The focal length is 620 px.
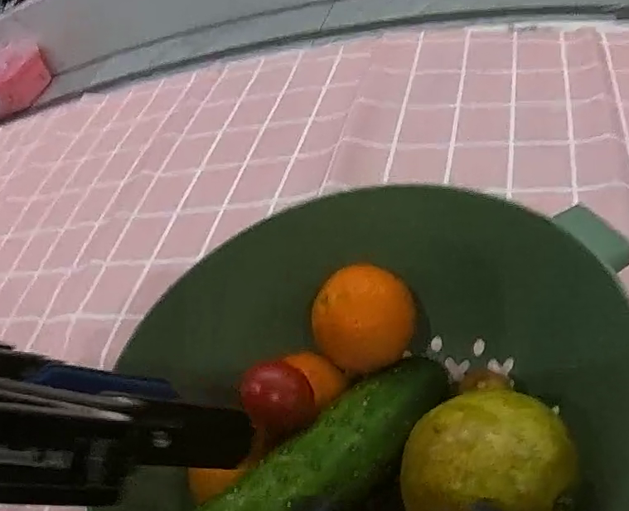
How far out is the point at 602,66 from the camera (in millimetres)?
410

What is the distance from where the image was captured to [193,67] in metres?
1.64

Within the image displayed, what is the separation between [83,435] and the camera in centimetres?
12.9

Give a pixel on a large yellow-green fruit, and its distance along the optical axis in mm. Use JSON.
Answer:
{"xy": [488, 469], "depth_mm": 175}

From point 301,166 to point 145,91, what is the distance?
0.27 metres

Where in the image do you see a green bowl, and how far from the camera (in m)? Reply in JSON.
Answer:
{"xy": [262, 269], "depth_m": 0.264}

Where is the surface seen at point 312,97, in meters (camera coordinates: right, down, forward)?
(-0.004, -0.126, 0.486)

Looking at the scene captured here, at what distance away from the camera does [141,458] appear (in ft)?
0.48

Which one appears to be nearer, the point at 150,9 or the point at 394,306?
the point at 394,306

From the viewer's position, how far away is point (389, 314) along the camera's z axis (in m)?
0.24

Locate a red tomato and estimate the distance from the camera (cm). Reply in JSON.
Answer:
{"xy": [278, 392], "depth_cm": 22.6}

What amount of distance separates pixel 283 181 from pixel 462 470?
0.27 meters

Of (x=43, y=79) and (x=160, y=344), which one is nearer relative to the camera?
(x=160, y=344)

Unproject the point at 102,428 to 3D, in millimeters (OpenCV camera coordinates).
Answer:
(-50, 38, 133)

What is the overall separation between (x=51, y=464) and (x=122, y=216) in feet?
1.15

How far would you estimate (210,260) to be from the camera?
25.5 centimetres

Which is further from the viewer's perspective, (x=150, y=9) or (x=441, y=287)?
(x=150, y=9)

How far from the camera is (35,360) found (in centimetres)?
19.8

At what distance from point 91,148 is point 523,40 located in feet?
1.28

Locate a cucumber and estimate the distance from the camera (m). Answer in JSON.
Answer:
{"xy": [311, 459], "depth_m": 0.204}

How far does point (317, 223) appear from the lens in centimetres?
26.1
